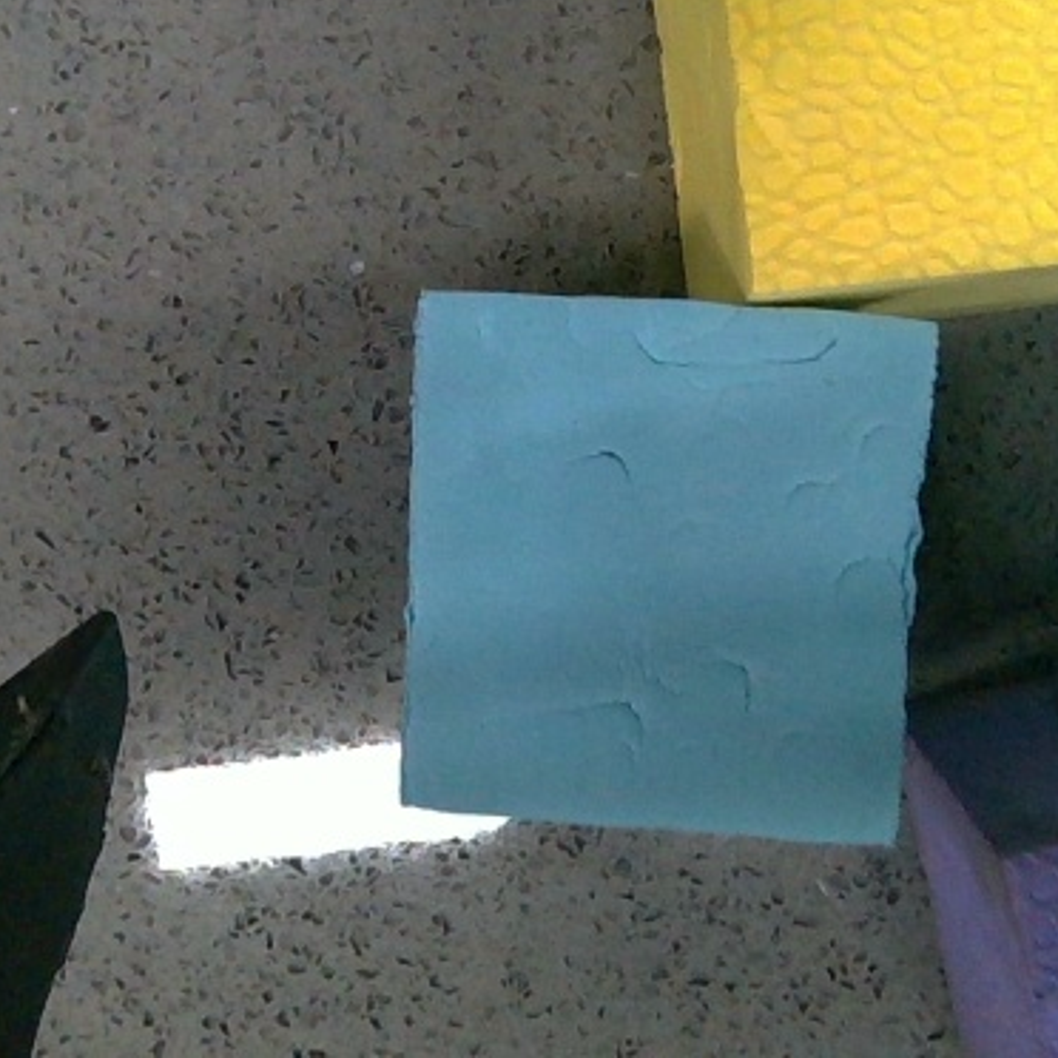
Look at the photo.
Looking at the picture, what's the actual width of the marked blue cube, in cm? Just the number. 5.1
